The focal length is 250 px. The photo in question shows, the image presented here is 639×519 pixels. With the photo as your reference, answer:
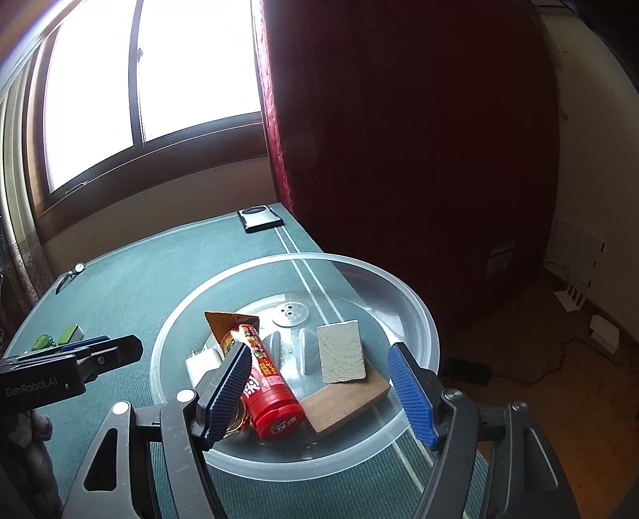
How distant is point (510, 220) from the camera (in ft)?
2.779

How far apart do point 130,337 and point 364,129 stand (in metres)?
0.588

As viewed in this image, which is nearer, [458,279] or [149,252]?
[149,252]

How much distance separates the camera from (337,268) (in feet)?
0.899

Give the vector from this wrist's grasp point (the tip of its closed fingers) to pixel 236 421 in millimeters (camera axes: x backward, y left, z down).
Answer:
(-3, 55, 53)

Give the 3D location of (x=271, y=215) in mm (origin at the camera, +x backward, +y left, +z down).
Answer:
(-507, 106, -142)

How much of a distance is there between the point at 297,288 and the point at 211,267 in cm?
15.5

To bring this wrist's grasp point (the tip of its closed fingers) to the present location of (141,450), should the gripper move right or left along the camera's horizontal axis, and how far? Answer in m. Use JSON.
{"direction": "left", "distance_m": 0.063}

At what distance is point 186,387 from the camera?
164 mm

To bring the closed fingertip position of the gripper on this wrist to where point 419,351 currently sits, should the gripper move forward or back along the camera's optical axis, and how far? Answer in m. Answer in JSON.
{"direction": "forward", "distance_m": 0.032}

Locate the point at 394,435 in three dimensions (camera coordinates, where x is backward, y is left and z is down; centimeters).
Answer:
(-10.8, -3.9, 8.1)

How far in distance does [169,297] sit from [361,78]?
0.599 m

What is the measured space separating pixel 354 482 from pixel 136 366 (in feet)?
0.737

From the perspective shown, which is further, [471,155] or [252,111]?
[252,111]

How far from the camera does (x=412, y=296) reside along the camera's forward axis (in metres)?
0.204

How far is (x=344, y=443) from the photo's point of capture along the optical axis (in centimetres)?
13.4

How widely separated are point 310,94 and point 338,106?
0.232 feet

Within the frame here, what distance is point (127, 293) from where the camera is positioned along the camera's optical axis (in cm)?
30.4

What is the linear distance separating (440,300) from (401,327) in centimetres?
75.8

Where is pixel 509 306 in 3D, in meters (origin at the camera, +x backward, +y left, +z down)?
(-1.132, -1.101, 0.146)

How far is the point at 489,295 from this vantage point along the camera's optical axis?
1002 millimetres

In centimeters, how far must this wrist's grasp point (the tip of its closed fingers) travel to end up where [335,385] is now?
4.6

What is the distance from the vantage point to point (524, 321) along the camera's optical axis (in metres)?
1.020

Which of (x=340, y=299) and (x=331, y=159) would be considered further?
(x=331, y=159)

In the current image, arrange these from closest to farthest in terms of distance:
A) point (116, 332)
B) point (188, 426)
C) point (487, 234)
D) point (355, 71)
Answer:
1. point (188, 426)
2. point (116, 332)
3. point (355, 71)
4. point (487, 234)

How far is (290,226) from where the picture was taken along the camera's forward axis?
0.459 meters

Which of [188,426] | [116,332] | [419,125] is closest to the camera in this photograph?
[188,426]
